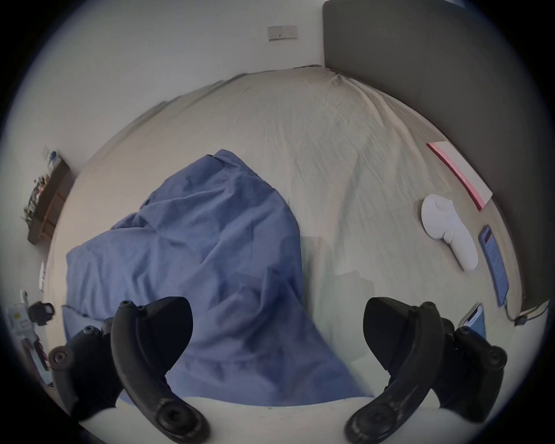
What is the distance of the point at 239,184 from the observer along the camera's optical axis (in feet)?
0.658

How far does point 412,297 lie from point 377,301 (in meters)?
0.128

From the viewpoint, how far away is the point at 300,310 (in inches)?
5.53

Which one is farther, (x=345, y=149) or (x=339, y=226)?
(x=345, y=149)

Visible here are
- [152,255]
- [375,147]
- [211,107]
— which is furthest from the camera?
[211,107]

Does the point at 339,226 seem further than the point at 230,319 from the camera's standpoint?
Yes

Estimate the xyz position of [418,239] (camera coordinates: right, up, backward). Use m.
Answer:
(0.193, -0.023, -0.169)

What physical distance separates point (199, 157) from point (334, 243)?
29.8 cm

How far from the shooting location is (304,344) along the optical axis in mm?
127

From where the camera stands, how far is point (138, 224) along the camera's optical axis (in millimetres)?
204

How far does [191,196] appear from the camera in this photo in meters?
0.195

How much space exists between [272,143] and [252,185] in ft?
0.426

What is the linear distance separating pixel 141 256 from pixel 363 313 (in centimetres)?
29.9

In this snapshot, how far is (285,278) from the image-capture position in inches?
6.16

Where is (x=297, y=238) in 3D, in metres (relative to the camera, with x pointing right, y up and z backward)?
(0.022, -0.018, -0.181)

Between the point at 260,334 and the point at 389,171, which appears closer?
the point at 260,334

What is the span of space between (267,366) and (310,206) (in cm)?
19.0

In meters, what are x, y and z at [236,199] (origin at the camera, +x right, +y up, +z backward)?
(-0.050, 0.028, -0.198)

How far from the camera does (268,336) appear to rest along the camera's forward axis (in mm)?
133

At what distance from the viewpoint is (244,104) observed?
41.1cm

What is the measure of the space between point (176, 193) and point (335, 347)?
269 mm

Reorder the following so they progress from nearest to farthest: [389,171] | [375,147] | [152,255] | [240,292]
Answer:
[240,292] < [152,255] < [389,171] < [375,147]

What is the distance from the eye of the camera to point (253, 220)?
0.190 metres
